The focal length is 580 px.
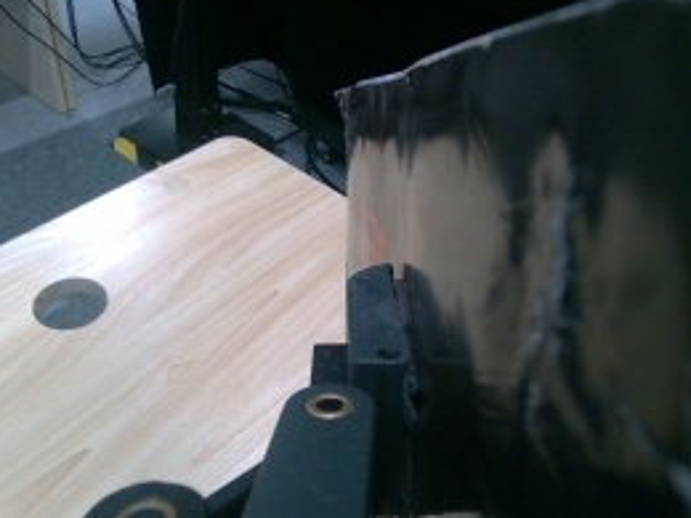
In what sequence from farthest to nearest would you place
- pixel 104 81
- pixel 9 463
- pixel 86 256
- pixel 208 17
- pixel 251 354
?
1. pixel 104 81
2. pixel 208 17
3. pixel 86 256
4. pixel 251 354
5. pixel 9 463

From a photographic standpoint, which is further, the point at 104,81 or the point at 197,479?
the point at 104,81

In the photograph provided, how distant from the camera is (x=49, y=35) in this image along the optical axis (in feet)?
4.813

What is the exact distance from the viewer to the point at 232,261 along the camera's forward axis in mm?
471

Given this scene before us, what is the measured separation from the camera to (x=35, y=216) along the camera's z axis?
1299 mm

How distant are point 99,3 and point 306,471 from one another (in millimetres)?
1871

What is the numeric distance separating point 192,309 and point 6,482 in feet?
0.528

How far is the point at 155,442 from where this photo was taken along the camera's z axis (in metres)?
0.350

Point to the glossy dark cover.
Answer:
(607, 293)

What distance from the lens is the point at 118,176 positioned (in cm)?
144.6

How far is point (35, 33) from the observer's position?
144.1cm

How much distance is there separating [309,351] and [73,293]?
17.9 cm

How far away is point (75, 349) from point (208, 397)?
9.8 cm

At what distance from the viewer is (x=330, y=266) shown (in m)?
0.486

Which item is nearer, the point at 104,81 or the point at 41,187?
the point at 41,187

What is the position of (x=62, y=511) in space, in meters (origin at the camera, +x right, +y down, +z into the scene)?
(-0.157, 0.140, 0.313)

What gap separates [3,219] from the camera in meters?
1.279

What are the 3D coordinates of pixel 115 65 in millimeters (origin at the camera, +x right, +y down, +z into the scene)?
(-690, -581, 1753)
